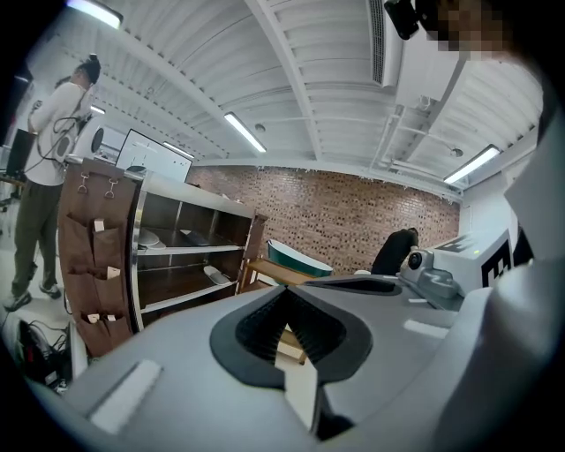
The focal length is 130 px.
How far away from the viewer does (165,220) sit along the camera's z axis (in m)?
0.748

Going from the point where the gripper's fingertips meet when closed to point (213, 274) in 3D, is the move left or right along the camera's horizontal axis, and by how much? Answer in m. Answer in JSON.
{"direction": "left", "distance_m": 0.549}

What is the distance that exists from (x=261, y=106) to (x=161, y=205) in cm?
226.4

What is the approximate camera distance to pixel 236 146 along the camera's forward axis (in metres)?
3.474

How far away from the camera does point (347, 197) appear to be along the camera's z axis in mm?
2575

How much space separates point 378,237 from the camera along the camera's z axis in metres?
2.265

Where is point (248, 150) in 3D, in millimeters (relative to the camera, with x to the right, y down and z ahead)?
(-1050, -2148, 3637)

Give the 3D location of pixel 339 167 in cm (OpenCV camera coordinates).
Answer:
(123.3, -121.4, 269.4)

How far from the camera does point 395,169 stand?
7.051 ft

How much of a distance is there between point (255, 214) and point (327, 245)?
2018mm

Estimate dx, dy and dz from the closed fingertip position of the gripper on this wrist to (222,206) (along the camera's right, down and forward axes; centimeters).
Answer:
(-35.1, -14.4, 60.0)

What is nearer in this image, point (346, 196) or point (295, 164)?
point (346, 196)

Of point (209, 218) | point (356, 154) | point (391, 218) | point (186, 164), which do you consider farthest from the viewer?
point (356, 154)

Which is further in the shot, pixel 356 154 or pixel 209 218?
pixel 356 154

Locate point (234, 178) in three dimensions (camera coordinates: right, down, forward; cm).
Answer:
(-148.4, -130.9, 377.3)

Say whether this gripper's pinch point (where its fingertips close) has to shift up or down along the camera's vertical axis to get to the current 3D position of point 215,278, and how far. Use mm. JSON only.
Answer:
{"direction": "down", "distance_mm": 368}

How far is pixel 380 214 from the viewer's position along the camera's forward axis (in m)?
2.290

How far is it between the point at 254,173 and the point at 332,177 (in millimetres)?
2054

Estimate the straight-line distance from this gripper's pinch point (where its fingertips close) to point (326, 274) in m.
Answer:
2.183

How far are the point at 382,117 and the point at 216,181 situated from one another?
14.980 ft

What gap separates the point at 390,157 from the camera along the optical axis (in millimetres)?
1949

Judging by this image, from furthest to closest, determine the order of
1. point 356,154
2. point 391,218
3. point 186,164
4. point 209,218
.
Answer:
point 356,154 > point 391,218 > point 186,164 > point 209,218

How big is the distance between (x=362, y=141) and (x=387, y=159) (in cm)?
56.1

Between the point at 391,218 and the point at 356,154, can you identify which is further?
the point at 356,154

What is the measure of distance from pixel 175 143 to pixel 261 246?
4966 millimetres

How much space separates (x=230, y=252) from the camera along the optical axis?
1.052 meters

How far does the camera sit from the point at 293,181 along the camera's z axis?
3.055 m
